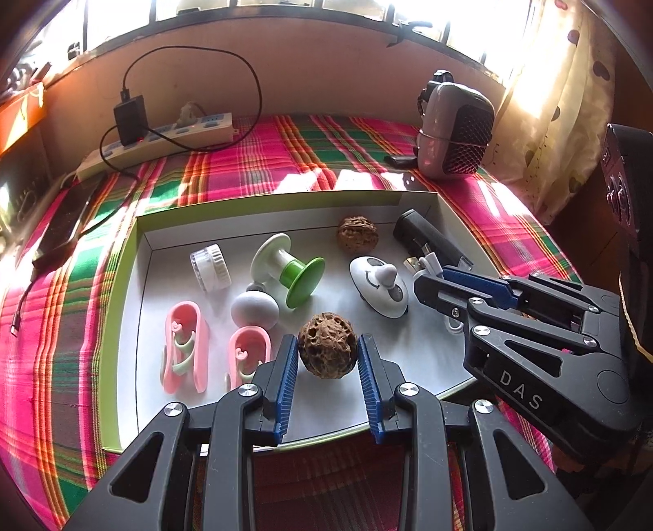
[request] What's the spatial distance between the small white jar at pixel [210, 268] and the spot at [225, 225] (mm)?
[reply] approximately 48 mm
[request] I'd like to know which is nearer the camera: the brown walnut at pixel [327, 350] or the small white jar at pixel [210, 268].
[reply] the brown walnut
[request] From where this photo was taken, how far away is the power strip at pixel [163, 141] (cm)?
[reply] approximately 24.5 cm
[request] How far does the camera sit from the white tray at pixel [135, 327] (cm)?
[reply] approximately 11.9 cm
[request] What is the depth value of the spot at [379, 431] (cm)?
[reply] approximately 6.5 cm
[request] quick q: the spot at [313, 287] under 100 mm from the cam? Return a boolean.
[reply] false
